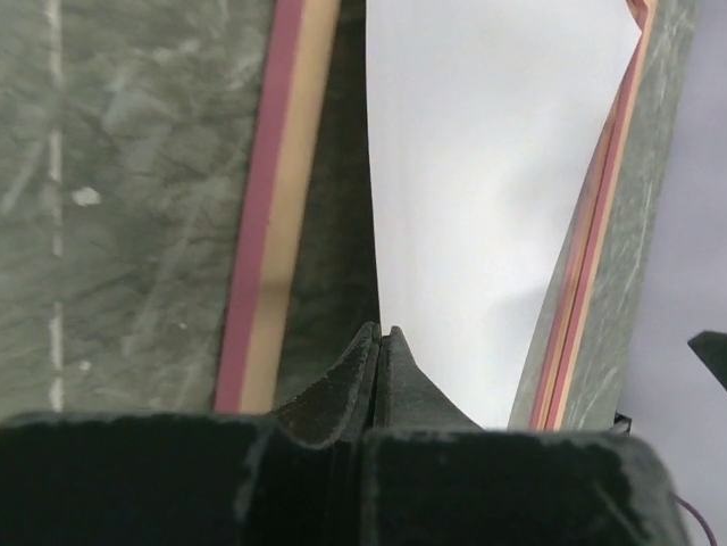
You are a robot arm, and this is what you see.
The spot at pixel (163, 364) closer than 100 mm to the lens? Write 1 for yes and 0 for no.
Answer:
0
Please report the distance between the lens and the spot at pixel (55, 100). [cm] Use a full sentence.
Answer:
The spot at pixel (55, 100) appears at a camera distance of 16 cm.
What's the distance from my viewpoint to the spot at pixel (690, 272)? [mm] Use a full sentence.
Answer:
Seen from the camera, the spot at pixel (690, 272) lies at a depth of 582 mm.
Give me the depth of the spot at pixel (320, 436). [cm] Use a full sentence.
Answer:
From the lens, the spot at pixel (320, 436) is about 7 cm away.
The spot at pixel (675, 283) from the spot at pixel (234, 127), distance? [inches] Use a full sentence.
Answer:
The straight-line distance between the spot at pixel (675, 283) and the spot at pixel (234, 127) is 24 in.
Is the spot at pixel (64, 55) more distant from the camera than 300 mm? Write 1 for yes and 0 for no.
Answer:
0
